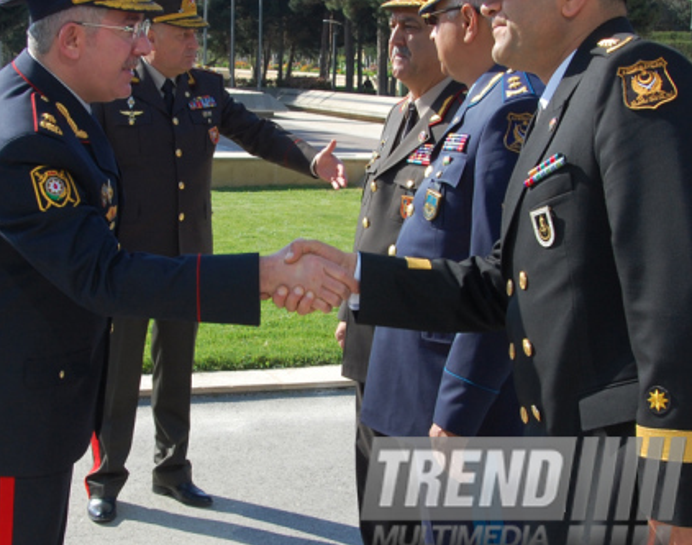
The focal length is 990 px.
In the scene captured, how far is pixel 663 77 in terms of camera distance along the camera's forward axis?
77.3 inches

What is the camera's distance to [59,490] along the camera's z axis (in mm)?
2680

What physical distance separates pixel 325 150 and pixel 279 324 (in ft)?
10.7

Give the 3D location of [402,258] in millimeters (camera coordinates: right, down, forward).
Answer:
(159, -39, 2809)

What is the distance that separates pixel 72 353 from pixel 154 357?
2.37 meters

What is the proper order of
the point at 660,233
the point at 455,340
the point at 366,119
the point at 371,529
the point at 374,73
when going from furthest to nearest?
the point at 374,73
the point at 366,119
the point at 371,529
the point at 455,340
the point at 660,233

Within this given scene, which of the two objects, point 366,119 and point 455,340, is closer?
point 455,340

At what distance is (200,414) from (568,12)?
4.10 meters

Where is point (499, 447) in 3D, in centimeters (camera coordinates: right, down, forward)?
(46, 53, 302)

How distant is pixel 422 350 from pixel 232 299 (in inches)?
33.8

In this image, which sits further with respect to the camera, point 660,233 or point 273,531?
point 273,531

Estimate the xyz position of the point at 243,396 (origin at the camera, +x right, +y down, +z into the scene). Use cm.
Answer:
(-65, 78, 622)

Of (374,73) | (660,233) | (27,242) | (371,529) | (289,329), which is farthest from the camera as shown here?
(374,73)

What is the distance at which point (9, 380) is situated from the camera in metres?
2.53

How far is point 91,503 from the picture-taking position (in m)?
4.53

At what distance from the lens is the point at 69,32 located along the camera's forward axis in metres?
2.71

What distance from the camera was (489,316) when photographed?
8.91 ft

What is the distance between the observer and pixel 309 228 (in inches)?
480

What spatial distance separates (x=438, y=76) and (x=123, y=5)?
1.37m

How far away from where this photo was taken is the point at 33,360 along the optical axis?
2547 millimetres

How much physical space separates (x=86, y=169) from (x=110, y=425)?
2453 mm

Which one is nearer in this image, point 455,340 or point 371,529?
point 455,340

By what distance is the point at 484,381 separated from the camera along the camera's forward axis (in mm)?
2899
